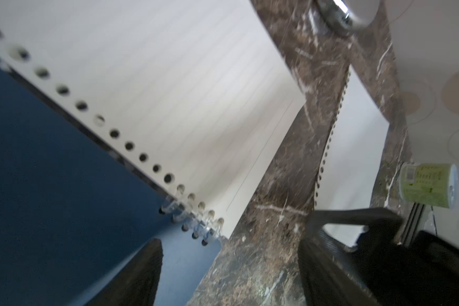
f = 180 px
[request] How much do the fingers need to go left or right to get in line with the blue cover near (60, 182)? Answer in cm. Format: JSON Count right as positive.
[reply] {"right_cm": -8.5}
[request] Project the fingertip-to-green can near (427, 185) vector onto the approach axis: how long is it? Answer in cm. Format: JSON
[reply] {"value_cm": 18.6}
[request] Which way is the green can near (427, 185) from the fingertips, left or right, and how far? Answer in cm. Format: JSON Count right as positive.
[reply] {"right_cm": 34.8}
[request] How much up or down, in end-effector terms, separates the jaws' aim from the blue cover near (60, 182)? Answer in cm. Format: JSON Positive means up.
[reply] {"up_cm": 3.3}
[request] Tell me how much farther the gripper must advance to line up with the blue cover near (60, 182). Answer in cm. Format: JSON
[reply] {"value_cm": 1.0}
